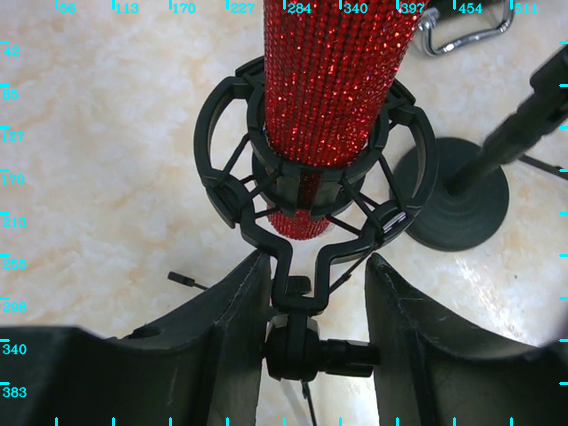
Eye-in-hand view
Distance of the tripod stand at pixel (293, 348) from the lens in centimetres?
The depth is 11.4 centimetres.
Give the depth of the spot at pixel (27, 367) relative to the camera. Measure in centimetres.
Looks like 3.3 centimetres.
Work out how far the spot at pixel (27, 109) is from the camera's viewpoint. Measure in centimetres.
Its depth is about 41.3 centimetres.
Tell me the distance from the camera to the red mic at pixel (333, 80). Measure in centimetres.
Looks like 9.5 centimetres.
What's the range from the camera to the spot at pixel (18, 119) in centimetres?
Looks like 41.1 centimetres.
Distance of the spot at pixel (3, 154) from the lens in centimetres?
Depth: 40.3 centimetres.
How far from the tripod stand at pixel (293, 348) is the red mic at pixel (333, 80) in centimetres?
I get 7.6 centimetres.
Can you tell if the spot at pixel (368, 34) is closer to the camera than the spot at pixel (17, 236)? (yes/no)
Yes
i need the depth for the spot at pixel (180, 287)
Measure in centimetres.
35.6 centimetres from the camera.
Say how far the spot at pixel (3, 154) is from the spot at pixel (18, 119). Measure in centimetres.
About 3.9 centimetres apart.
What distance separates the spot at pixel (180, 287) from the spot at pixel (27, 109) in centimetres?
roughly 24.9 centimetres
